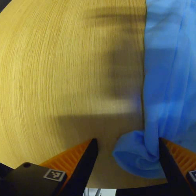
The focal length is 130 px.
Operator: Distance of the wooden table at [52, 67] from the lens? Roughly is fine.
Robot: 16 centimeters
Operator: closest to cam between point [58, 96] and point [154, 93]?
Robot: point [154, 93]
Operator: Kindly provide the distance between the wooden table at [52, 67] and point [58, 96]. Roughly is fine.
Robot: 4 centimeters
Operator: What's the distance to point [73, 21] from the camera position? Roughly is fine.
Robot: 16 centimeters
Operator: Give me the range from the camera to point [146, 140]. Roughly is fine.
Robot: 13 centimeters
Operator: quick check: point [176, 172] or point [99, 49] closer to cam?
Robot: point [176, 172]
Operator: how far is point [73, 21] from point [35, 149] in real life
Roughly is fine.
Robot: 23 centimeters
Operator: depth of point [35, 149]
Roughly is fine.
Robot: 17 centimeters
